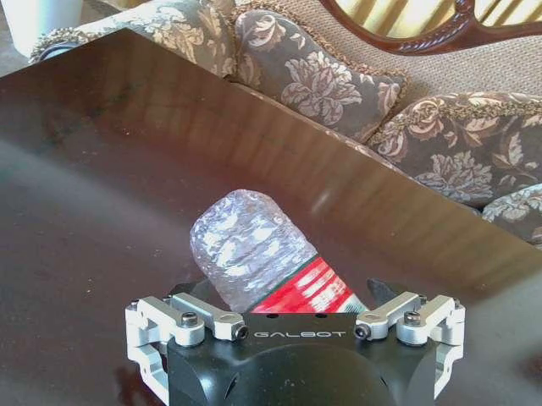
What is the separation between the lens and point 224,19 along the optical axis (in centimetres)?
118.4

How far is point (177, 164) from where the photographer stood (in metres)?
0.288

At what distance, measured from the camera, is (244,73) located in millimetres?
1256

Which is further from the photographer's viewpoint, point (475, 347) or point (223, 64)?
point (223, 64)

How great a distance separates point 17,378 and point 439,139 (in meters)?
1.375

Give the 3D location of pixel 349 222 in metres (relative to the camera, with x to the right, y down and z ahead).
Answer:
(0.077, 0.016, 0.333)

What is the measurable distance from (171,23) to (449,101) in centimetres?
100.8

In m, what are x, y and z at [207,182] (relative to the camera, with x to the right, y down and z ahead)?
(-0.056, -0.022, 0.288)

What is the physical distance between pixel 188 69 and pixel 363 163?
245mm

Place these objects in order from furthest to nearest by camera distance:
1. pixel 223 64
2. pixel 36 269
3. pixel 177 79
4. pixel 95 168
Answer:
pixel 223 64 > pixel 177 79 > pixel 95 168 > pixel 36 269

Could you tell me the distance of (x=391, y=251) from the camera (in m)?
0.329

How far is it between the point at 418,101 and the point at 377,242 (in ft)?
3.746

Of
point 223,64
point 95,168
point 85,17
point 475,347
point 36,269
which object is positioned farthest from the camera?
point 85,17

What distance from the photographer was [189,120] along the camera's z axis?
0.335 m

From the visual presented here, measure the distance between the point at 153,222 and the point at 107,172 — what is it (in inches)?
2.23

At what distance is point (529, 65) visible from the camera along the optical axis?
1.274 meters

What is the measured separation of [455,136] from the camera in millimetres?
1250

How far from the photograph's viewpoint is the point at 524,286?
15.13 inches

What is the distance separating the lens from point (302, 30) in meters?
1.218

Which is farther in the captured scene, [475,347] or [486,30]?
[486,30]

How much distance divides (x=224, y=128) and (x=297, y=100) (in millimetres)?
996

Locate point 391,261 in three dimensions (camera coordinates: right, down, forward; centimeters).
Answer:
(11.4, 5.2, 31.9)

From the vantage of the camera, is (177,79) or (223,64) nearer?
(177,79)
